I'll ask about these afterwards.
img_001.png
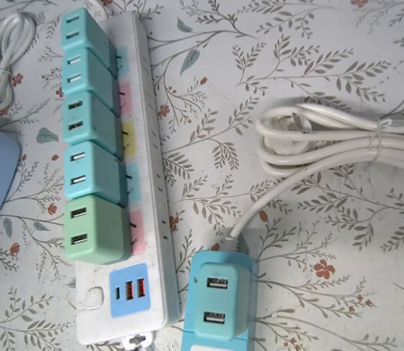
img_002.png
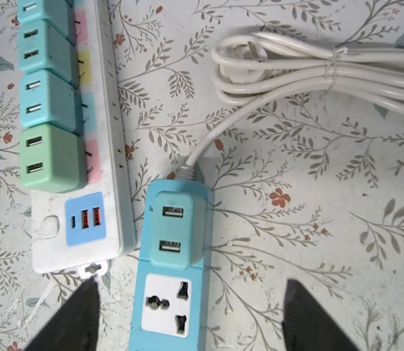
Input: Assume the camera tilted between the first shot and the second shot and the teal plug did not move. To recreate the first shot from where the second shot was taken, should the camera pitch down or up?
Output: Up
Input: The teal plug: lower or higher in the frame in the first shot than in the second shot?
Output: Lower
